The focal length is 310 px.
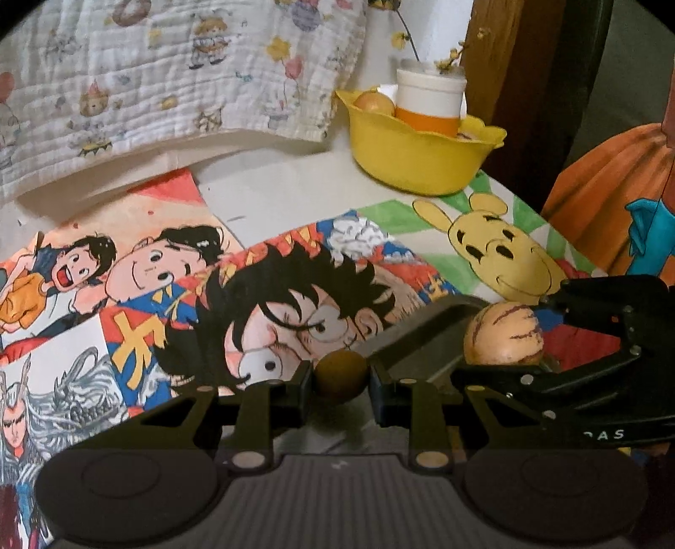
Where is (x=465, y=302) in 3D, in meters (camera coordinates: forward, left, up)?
(0.234, -0.099, -0.008)

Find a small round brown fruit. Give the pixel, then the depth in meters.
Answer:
[340, 372], 0.142 meters

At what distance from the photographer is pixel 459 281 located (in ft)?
0.89

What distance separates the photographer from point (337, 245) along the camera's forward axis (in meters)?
0.28

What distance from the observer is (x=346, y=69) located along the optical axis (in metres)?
0.32

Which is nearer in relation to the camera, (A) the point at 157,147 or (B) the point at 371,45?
(A) the point at 157,147

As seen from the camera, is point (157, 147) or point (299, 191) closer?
point (157, 147)

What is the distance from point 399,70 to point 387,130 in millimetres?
87

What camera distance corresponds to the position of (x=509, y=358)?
0.490 ft

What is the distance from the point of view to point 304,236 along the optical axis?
28.3 cm

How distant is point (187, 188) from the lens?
31.2cm

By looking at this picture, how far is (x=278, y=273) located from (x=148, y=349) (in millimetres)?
118

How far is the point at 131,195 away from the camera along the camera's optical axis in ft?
0.92

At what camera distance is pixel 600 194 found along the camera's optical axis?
436 millimetres

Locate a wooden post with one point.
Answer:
(498, 85)

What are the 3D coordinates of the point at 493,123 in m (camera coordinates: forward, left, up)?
(0.393, -0.237, 0.262)

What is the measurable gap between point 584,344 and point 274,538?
32.6 centimetres

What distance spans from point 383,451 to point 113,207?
0.35m

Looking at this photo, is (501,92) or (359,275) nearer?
(359,275)
